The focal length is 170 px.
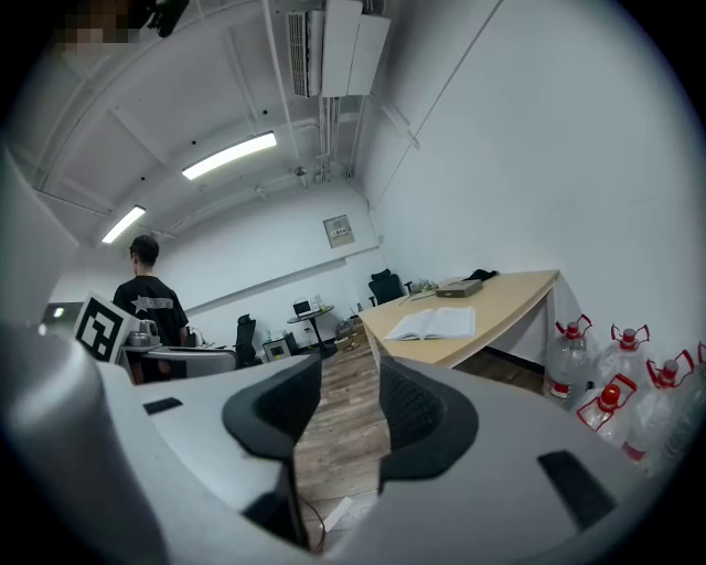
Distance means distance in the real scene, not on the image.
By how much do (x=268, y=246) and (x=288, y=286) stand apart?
81.4 centimetres

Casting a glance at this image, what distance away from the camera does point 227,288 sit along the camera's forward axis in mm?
2679

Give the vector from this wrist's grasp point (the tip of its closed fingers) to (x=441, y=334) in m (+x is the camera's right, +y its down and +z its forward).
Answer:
(0.320, 0.150, 0.422)

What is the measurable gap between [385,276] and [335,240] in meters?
1.108

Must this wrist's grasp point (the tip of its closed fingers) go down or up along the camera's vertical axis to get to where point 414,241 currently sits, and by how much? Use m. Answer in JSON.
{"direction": "up", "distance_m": 0.502}

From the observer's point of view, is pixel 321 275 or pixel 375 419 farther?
pixel 321 275

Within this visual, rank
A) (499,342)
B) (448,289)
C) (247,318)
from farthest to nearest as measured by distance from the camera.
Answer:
(247,318)
(499,342)
(448,289)

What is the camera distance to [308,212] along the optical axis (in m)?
2.937

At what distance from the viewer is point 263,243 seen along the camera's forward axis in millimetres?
2804

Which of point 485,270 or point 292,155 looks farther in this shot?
point 292,155

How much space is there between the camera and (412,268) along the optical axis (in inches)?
88.54

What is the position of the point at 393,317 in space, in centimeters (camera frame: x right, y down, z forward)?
(24.3, 24.0, 96.5)

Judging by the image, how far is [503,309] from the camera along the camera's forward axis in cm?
51.6

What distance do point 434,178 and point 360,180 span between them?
82.07 inches

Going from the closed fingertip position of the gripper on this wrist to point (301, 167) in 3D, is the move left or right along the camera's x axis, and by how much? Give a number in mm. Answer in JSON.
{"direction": "left", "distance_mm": 770}

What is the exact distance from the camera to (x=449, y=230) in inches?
52.68

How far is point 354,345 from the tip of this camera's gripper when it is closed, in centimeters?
256.1

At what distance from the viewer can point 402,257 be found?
8.000ft

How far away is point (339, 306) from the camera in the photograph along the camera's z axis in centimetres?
294.9

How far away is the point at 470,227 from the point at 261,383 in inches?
57.85

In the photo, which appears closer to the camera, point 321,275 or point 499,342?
point 499,342

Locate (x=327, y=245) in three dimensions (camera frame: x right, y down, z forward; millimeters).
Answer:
(-460, -570, 2948)

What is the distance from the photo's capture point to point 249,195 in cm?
265.5

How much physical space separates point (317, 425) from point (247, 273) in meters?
2.653

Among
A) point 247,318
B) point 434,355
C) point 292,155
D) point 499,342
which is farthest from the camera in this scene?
point 247,318

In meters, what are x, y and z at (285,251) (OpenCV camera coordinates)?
(-1.211, -0.469, 2.852)

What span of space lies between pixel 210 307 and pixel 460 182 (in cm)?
414.3
